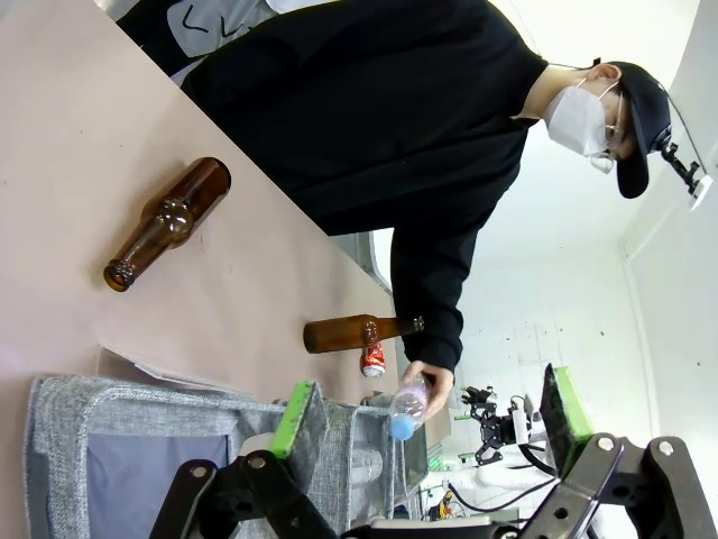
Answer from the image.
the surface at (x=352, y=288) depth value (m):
0.947
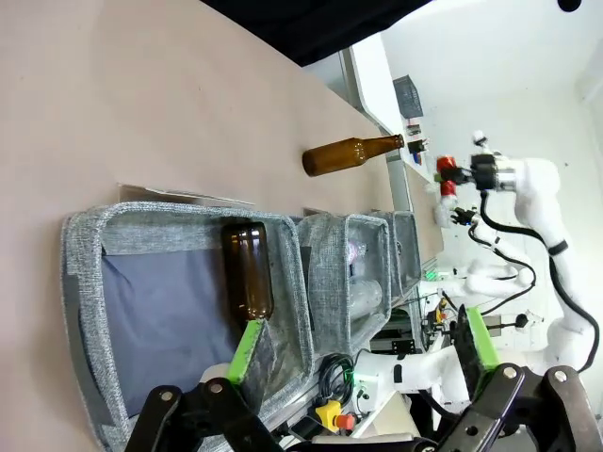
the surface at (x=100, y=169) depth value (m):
0.293
